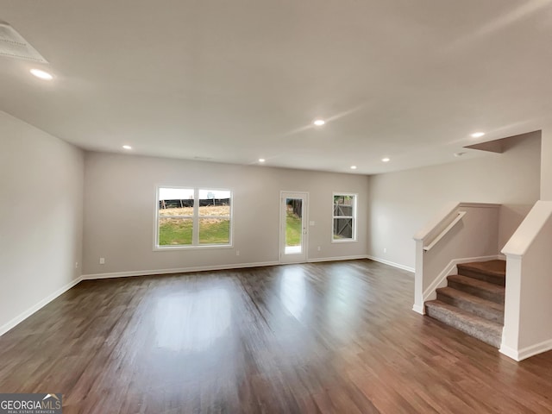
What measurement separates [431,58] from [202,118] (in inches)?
93.4

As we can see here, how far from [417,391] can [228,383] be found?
5.31ft

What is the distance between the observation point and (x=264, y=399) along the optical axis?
6.09 ft

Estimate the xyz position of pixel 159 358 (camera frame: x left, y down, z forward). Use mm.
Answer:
(1181, 1530, 2346)

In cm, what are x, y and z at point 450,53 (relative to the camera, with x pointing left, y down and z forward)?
(-119, -104, 158)

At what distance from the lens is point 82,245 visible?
4777 mm

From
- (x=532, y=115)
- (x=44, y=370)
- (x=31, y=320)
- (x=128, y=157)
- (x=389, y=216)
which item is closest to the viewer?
(x=44, y=370)

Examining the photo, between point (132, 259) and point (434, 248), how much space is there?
19.3 feet

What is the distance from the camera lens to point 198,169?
5.65 metres

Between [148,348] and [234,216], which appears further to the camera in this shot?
[234,216]

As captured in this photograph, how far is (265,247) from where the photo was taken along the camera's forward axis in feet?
20.6

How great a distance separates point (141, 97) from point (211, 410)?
112 inches

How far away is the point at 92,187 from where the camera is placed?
4848 mm

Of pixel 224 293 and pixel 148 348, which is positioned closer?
pixel 148 348

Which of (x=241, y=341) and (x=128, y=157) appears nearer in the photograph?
(x=241, y=341)

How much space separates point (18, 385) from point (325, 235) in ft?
20.4

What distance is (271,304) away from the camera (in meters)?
3.71

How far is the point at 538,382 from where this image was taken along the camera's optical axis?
212 cm

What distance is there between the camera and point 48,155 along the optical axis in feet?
11.8

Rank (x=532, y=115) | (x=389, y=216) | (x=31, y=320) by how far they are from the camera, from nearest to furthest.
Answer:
1. (x=532, y=115)
2. (x=31, y=320)
3. (x=389, y=216)

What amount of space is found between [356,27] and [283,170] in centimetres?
512

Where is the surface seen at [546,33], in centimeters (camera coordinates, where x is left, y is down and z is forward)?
(-160, -103, 137)

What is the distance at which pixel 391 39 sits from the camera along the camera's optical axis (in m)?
1.45
